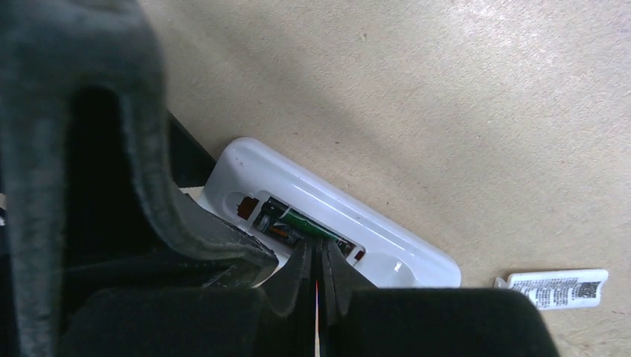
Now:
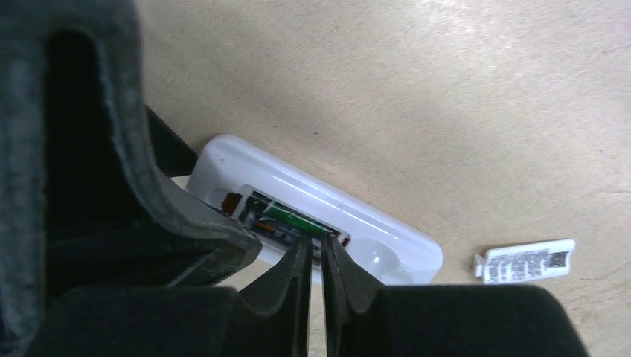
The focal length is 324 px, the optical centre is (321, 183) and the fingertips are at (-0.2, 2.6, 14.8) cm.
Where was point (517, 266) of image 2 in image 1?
[542, 293]
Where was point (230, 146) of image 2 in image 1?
[250, 150]
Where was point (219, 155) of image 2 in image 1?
[238, 159]
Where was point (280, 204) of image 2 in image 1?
[296, 212]
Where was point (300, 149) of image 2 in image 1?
[320, 158]
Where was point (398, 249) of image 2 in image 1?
[414, 266]
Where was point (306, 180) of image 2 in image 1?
[324, 189]
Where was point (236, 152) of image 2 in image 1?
[256, 156]
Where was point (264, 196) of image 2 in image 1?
[281, 203]
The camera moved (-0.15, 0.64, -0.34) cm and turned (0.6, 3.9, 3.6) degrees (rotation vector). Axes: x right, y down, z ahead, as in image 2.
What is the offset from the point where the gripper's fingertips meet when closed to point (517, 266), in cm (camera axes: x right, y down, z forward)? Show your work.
In image 1: (542, 293)
Lens distortion: small
With the camera's turn undone = (542, 293) rotated by (-0.6, -3.9, -3.6) degrees = (518, 279)
Shift in y = 279 - 266 = 13 px
Pixels from centre = 279 - 183 = 96 px
Depth = (focal length * move down - pixels from centre * move ahead) / shift = (324 * 0.64 - 96 * (-0.34)) / 13 = (207.36 - (-32.64)) / 13 = 240 / 13 = 18.5 cm
Right of the camera = (x - centre x) * depth / focal length = (517 - 321) * 18.5 / 324 = 11.2 cm
Down from the camera = (y - centre y) * depth / focal length = (266 - 183) * 18.5 / 324 = 4.7 cm
From the fingertips = (right, down, depth) - fingertips = (11.2, 4.7, 18.5) - (-0.2, 2.6, 14.8) = (11.4, 2.1, 3.7) cm
Between the fingers? no
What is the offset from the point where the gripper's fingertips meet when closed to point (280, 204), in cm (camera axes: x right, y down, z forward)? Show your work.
In image 1: (296, 212)
Lens distortion: small
With the camera's turn undone = (296, 212) rotated by (-0.6, -3.9, -3.6) degrees = (276, 218)
Shift in y = 218 - 204 = 14 px
Pixels from centre = 218 - 183 = 35 px
Depth = (focal length * move down - pixels from centre * move ahead) / shift = (324 * 0.64 - 35 * (-0.34)) / 14 = (207.36 - (-11.9)) / 14 = 219.26 / 14 = 15.7 cm
Right of the camera = (x - centre x) * depth / focal length = (280 - 321) * 15.7 / 324 = -2.0 cm
Down from the camera = (y - centre y) * depth / focal length = (204 - 183) * 15.7 / 324 = 1.0 cm
From the fingertips = (right, down, depth) - fingertips = (-2.0, 1.0, 15.7) - (-0.2, 2.6, 14.8) = (-1.8, -1.6, 0.9) cm
Between the fingers? no
